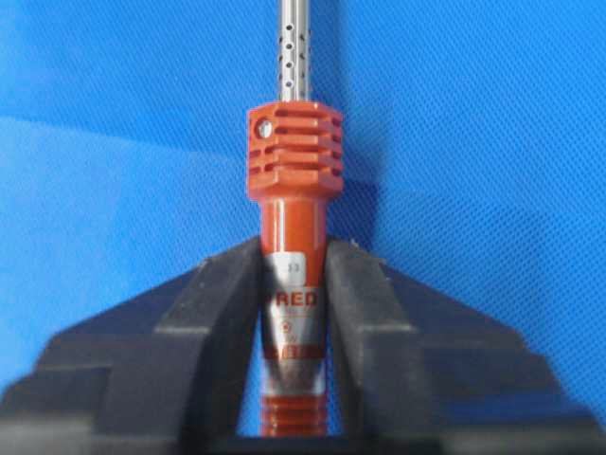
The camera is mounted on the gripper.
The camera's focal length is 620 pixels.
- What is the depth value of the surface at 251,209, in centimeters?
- Roughly 16.8 centimeters.
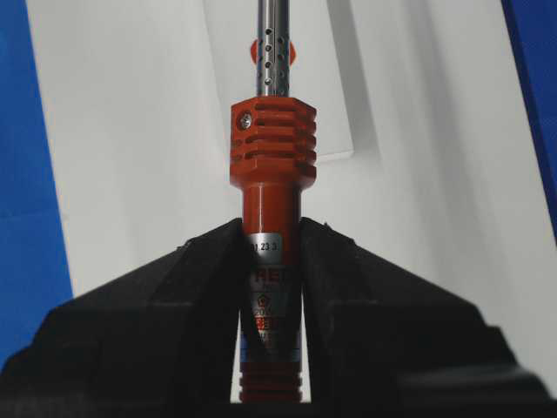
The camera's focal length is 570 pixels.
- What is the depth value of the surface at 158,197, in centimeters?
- Roughly 26.3 centimeters.
